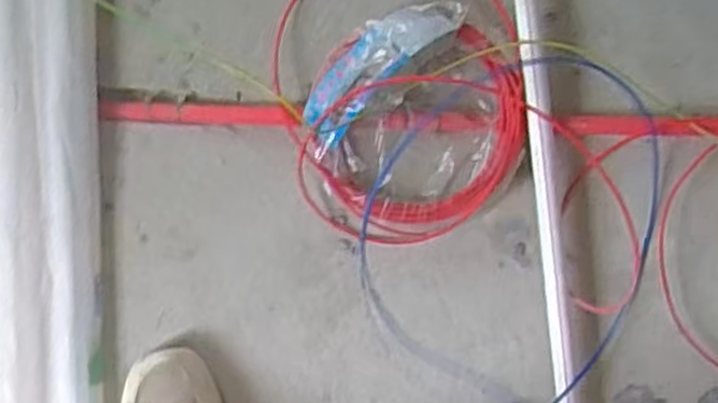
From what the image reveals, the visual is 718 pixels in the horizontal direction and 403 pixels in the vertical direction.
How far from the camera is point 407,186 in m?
0.944

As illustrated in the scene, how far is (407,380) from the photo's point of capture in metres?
0.966

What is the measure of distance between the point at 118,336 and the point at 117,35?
34.2 cm

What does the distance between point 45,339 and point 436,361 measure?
440mm

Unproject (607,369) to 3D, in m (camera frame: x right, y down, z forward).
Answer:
(0.288, 0.194, 0.969)

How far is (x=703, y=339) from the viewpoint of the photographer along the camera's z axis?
3.179ft

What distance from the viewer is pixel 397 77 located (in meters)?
0.872

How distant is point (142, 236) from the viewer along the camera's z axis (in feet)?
3.130

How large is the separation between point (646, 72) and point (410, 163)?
0.943ft

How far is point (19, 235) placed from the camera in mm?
923

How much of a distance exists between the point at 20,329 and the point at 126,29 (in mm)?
354

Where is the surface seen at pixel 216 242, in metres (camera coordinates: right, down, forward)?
(-0.163, 0.048, 0.960)

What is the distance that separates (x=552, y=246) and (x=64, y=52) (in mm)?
571

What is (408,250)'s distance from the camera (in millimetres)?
947

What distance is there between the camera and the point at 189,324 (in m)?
0.966

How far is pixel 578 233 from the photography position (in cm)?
96.6

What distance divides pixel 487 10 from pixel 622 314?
371 mm

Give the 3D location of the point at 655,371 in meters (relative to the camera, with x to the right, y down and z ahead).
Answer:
(0.342, 0.196, 0.968)
